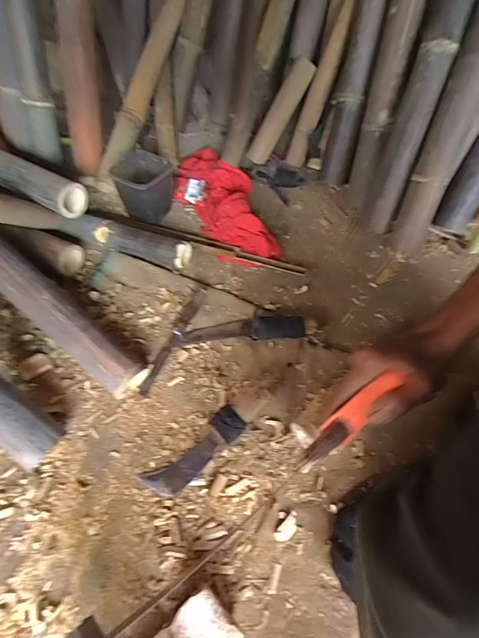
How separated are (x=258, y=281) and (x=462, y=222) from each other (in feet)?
1.664

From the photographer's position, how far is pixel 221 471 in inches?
21.42

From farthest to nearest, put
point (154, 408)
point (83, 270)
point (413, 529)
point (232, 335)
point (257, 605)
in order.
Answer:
point (83, 270), point (232, 335), point (154, 408), point (257, 605), point (413, 529)

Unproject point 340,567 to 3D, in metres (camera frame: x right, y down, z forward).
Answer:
(0.134, 0.328, 0.457)

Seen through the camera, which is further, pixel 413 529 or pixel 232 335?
pixel 232 335

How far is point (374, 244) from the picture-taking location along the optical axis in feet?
2.716

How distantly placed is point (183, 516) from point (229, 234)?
568 millimetres

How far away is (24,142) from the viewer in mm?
825

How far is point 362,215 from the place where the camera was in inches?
34.61

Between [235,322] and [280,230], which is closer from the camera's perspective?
[235,322]

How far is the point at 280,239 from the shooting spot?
2.692 ft

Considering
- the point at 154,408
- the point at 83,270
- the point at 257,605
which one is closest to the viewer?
the point at 257,605

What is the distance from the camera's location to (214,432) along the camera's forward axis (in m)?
0.549

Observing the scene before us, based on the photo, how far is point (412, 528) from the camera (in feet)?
0.678

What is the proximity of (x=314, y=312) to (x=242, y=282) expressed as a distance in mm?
168

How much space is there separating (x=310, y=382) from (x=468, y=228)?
58.7cm

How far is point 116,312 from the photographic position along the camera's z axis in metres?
0.686

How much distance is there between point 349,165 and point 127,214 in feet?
1.953

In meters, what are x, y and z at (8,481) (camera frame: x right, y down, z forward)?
(-0.348, 0.245, 0.517)

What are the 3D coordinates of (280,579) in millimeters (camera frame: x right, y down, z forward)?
(56, 358, 476)

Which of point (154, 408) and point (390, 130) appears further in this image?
point (390, 130)

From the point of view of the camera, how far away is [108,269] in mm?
731

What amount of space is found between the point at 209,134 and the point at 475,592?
1151 mm
